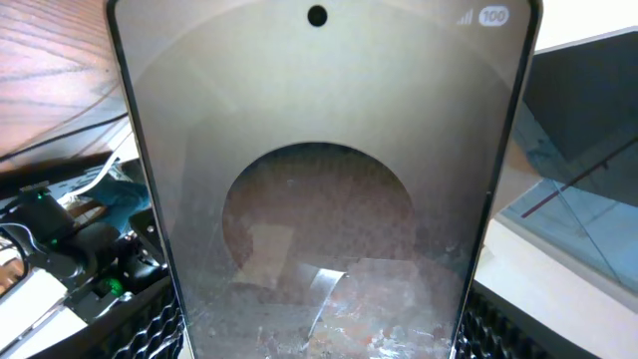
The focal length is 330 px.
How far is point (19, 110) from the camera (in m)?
0.316
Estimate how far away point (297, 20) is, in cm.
6.0
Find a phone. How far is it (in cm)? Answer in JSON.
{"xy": [322, 109], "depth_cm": 6.7}
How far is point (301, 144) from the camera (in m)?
0.070
